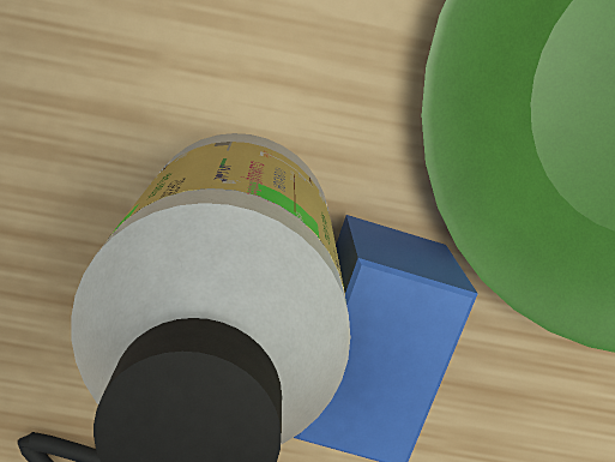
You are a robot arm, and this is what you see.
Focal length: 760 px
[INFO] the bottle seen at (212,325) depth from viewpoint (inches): 5.0
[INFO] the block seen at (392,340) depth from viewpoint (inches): 7.9
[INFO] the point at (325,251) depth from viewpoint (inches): 6.3
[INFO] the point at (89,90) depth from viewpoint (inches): 8.8
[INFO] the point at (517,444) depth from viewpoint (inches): 10.3
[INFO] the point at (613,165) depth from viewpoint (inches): 9.0
